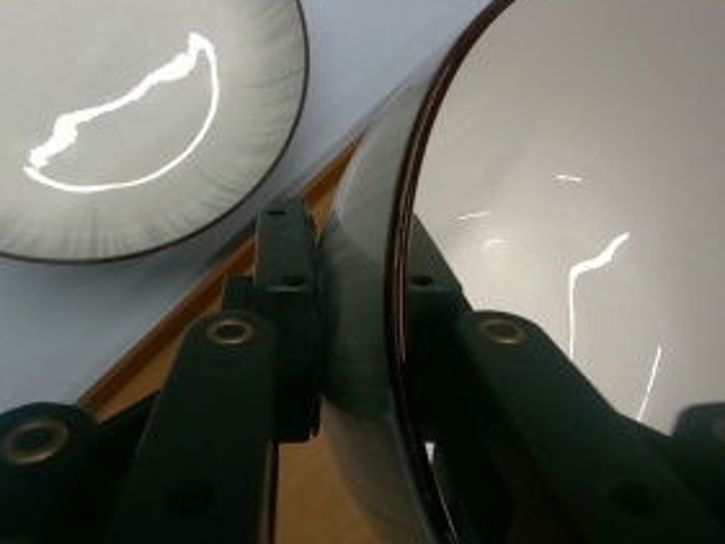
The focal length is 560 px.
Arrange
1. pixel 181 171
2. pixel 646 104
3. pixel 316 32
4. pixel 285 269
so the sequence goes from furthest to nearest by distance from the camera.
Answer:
pixel 316 32 > pixel 181 171 > pixel 646 104 > pixel 285 269

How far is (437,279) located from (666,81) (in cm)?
8.7

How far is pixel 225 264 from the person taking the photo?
0.219 metres

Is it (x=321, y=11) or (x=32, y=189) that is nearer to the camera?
(x=32, y=189)

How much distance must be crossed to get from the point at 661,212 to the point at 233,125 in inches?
6.38

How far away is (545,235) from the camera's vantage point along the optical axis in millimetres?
149

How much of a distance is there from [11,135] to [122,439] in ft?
0.640

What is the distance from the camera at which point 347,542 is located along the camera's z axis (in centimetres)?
22.3

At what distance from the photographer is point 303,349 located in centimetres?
7.8

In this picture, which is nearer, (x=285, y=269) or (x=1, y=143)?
(x=285, y=269)

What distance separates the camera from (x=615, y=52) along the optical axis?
0.415 ft

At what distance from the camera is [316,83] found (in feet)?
0.861

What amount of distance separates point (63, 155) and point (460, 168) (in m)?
0.163

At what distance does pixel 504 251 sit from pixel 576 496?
100 millimetres

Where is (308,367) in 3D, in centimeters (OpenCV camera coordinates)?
(-0.8, 1.3, 7.8)

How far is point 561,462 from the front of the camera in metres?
0.055

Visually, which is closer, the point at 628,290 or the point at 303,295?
the point at 303,295

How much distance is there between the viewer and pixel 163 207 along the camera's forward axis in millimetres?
217

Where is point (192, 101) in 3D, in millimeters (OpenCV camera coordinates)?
(-74, -74, 235)

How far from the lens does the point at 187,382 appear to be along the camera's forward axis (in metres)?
0.063

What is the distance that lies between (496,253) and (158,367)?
0.136 m

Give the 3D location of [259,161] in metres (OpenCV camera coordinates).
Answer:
(-0.042, -0.044, 0.220)

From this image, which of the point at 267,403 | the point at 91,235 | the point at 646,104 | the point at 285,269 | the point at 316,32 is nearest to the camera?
the point at 267,403
